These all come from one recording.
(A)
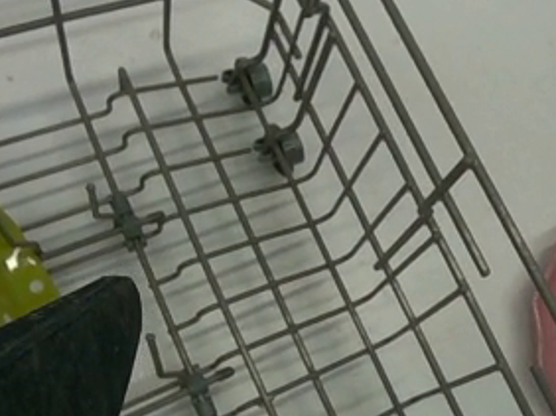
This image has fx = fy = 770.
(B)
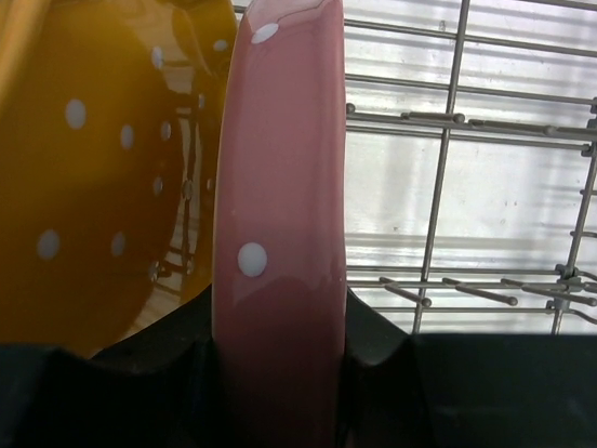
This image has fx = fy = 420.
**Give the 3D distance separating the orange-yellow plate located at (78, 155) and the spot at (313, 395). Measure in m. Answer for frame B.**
0.087 m.

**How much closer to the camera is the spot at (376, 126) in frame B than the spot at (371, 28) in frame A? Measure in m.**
0.295 m.

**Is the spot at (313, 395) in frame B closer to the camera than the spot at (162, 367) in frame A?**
Yes.

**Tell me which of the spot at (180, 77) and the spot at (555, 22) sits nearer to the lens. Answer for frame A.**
The spot at (180, 77).

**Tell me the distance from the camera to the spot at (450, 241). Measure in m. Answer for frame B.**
0.306 m.

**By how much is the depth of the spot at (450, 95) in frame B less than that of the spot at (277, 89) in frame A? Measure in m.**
0.223 m.

